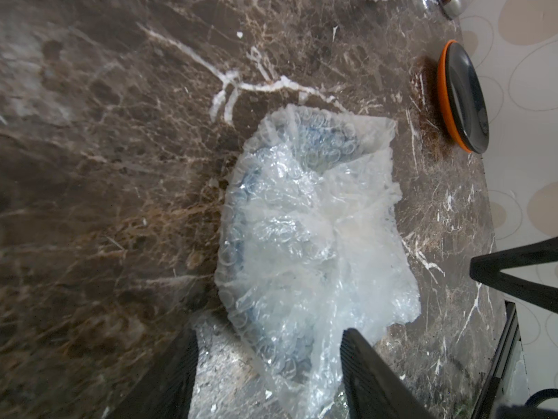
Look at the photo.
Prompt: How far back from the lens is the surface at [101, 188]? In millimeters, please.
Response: 91 mm.

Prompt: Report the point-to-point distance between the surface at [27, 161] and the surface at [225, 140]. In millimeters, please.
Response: 80 mm.

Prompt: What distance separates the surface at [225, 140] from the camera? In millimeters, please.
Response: 128 mm.

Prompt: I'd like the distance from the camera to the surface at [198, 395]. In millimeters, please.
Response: 109 mm.

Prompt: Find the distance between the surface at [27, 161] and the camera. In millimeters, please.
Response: 78 mm.

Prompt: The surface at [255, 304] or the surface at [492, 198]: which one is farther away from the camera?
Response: The surface at [492, 198].

